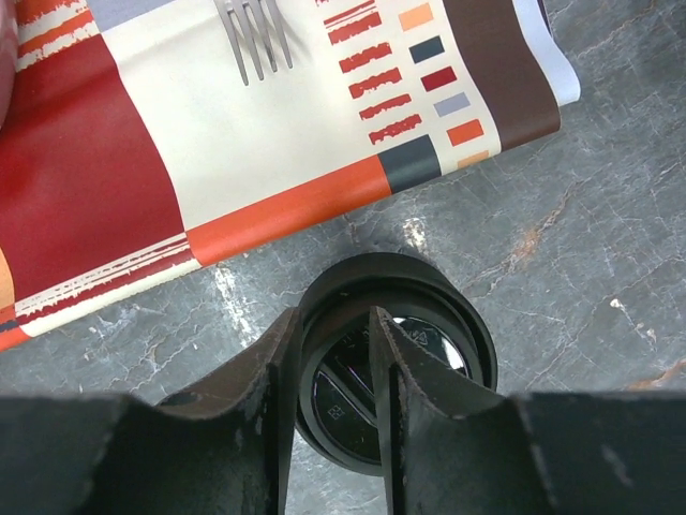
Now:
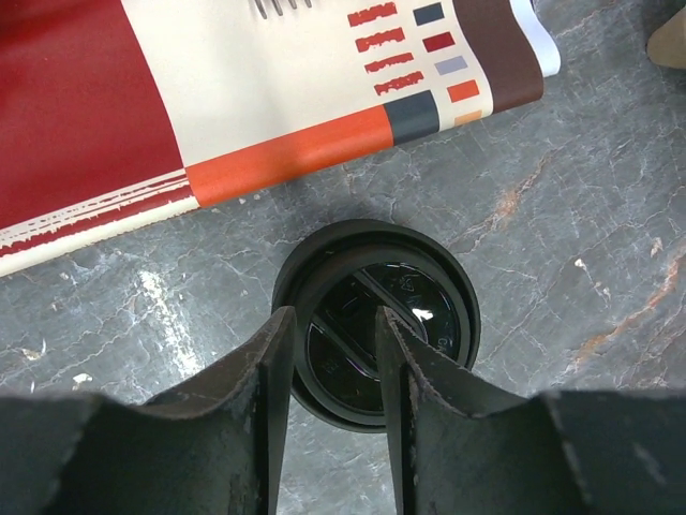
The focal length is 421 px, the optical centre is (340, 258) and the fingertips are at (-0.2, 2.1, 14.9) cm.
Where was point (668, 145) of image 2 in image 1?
out of view
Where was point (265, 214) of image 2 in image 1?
[269, 266]
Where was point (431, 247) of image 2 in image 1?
[440, 290]
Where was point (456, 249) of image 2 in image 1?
[469, 293]
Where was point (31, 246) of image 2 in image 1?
[58, 309]
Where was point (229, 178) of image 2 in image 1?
[228, 239]
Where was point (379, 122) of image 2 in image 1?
[375, 173]
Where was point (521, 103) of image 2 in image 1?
[534, 137]
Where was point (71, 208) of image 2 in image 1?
[88, 274]
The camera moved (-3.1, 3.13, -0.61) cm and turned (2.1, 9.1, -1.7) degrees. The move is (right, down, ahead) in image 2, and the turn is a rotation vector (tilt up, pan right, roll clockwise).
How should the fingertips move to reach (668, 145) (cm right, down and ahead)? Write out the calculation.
Same point in image 1: out of view, so can't triangulate
Depth by eye ≈ 22.7 cm
Right of the camera ≈ 17.9 cm
Down from the camera ≈ -6.2 cm
From the fingertips = (right, down, depth) - fingertips = (17.9, -6.2, 22.7) - (-0.2, 2.1, 14.9) = (18.1, -8.3, 7.8) cm
Between the fingers? no
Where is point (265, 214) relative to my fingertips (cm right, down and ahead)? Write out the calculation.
Same point in image 1: (269, 266)
Lens distortion: small
Corrected for the turn = (269, 266) rotated by (-2.1, -9.1, 1.7) degrees = (197, 279)
Shift in x = 197 - 265 = -68 px
Pixels from centre = 197 - 340 = -143 px
Depth = (focal length · move right - pixels from centre · move ahead) / shift = (421 · (-3.1) - (-143) · (-0.61)) / (-68) = (-1305.1 - 87.23) / (-68) = -1392.33 / (-68) = 20.5 cm
Right of the camera = (x - centre x) · depth / focal length = (265 - 340) · 20.5 / 421 = -3.7 cm
Down from the camera = (y - centre y) · depth / focal length = (214 - 258) · 20.5 / 421 = -2.1 cm
From the fingertips = (right, down, depth) - fingertips = (-3.7, -2.1, 20.5) - (-0.2, 2.1, 14.9) = (-3.5, -4.2, 5.6) cm
Between the fingers? no
